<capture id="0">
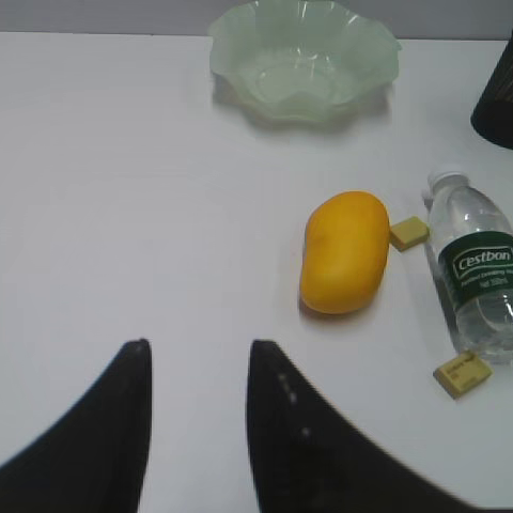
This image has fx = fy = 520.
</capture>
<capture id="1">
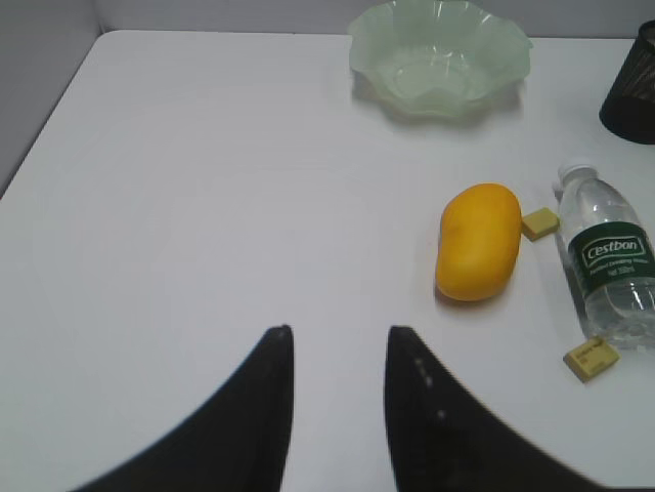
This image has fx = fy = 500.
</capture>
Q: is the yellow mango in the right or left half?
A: Right.
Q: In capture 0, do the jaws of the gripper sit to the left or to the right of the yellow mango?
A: Left.
